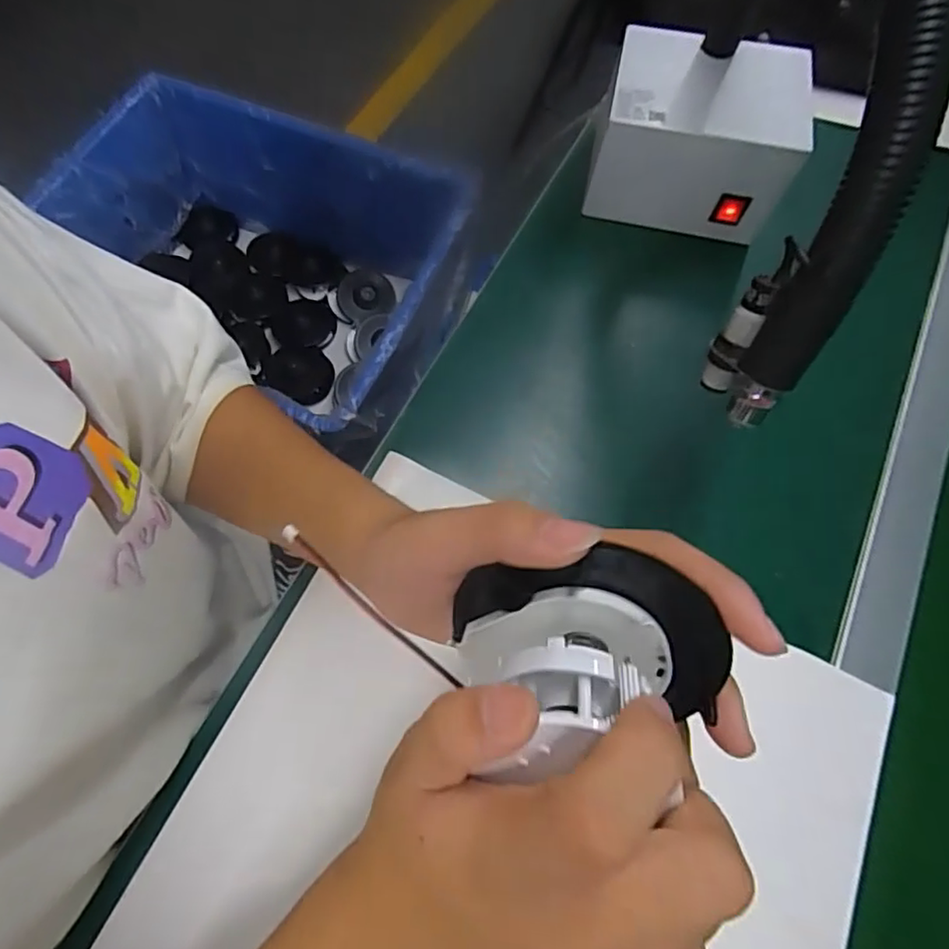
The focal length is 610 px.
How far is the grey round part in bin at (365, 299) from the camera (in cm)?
100.0
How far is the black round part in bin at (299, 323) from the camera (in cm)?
99.2
